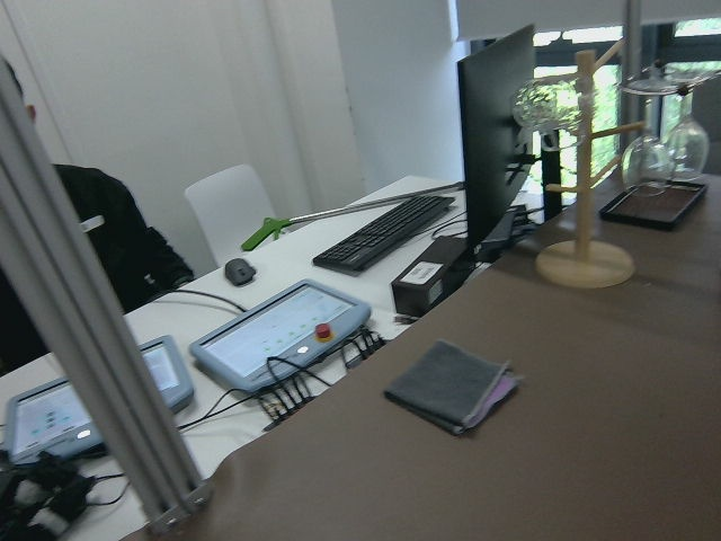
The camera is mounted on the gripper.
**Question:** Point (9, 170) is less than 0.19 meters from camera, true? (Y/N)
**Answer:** N

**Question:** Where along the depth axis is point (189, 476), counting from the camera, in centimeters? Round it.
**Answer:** Approximately 55 centimeters

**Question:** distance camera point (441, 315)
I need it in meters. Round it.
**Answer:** Approximately 0.78 meters

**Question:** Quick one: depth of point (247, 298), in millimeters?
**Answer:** Approximately 1060 millimeters

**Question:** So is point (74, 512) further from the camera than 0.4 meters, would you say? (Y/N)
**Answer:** Y

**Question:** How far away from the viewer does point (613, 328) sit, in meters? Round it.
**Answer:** Approximately 0.67 meters

